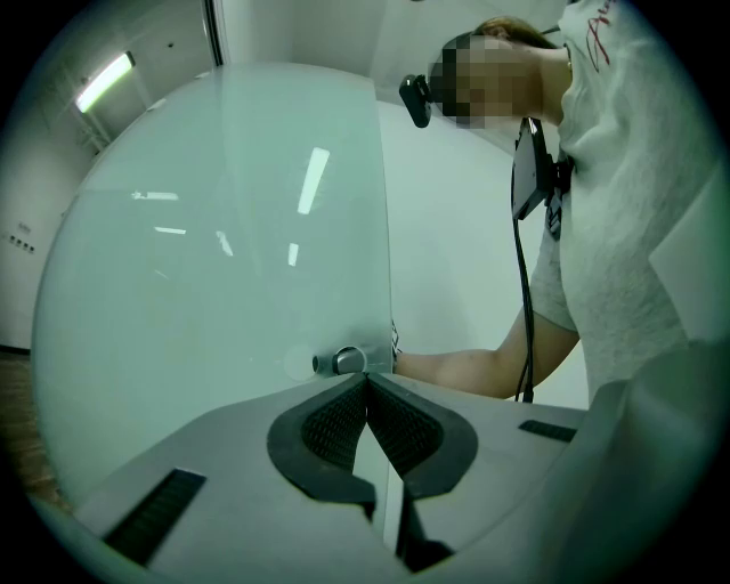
Query: Which has more distance from the camera: point [380, 396] or point [418, 207]?
Result: point [418, 207]
Query: Which has more distance from the camera: point [502, 248] or point [445, 313]?
Result: point [502, 248]
Query: Which has more distance from the camera: point [415, 290] or point [489, 253]?
Result: point [489, 253]
